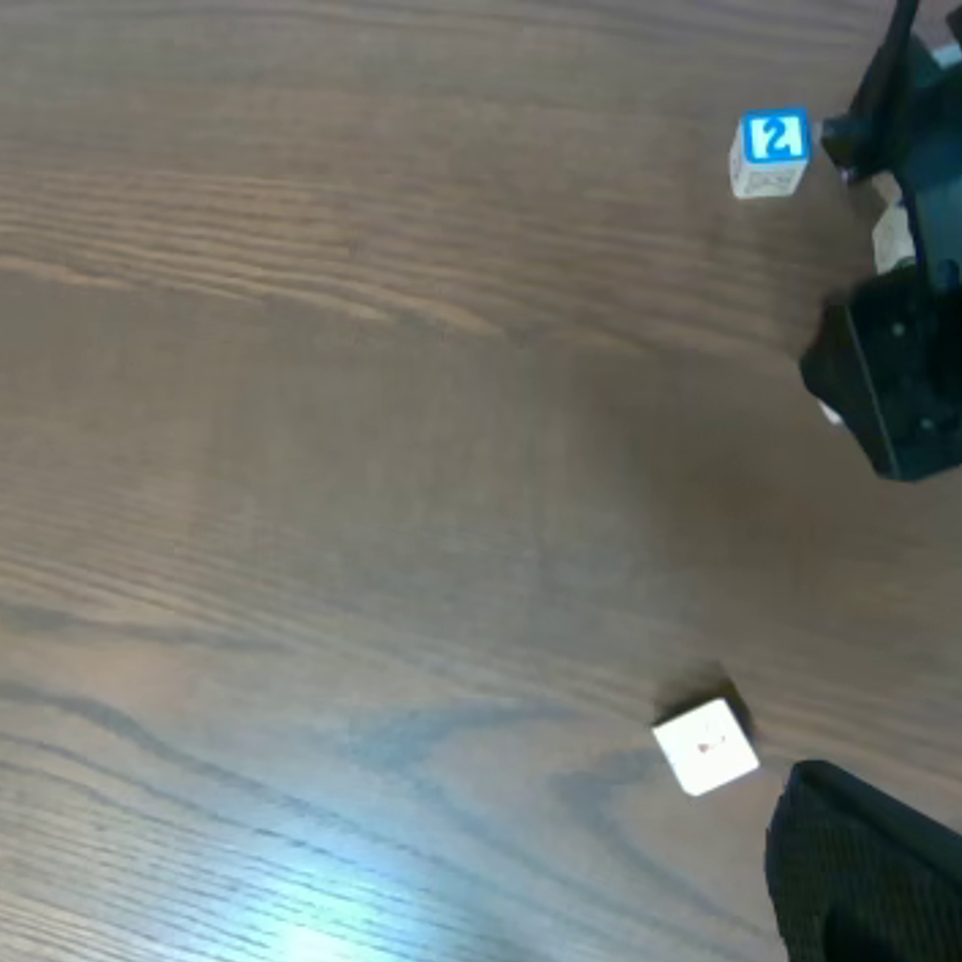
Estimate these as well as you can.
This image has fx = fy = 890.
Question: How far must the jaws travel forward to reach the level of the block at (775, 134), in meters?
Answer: That'd be 0.397 meters.

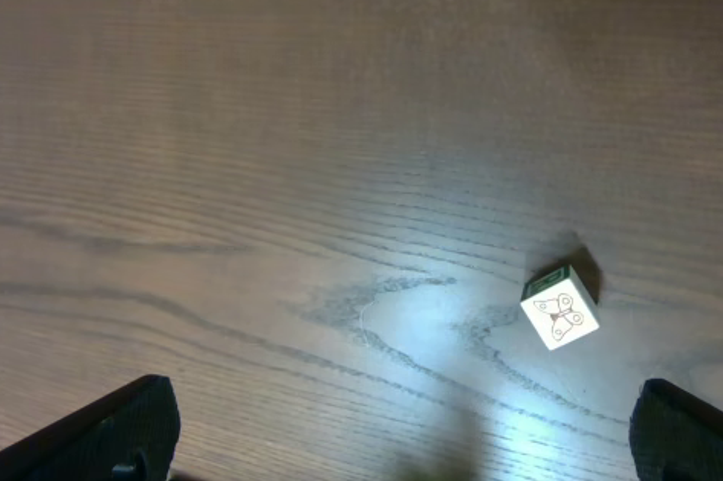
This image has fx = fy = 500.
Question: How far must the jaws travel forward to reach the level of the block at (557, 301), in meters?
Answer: That'd be 0.144 meters.

